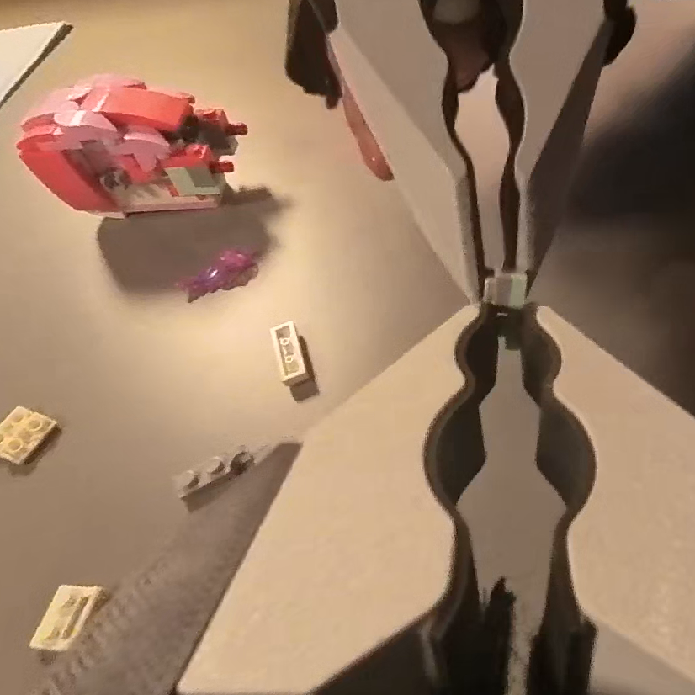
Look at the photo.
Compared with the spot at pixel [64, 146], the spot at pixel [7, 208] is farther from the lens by 6.6 cm.
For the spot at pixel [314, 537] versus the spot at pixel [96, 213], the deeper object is the spot at pixel [96, 213].
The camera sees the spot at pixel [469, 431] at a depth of 10.1 cm.
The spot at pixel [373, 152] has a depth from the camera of 23.8 cm.
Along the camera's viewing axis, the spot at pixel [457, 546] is 7.7 cm out.
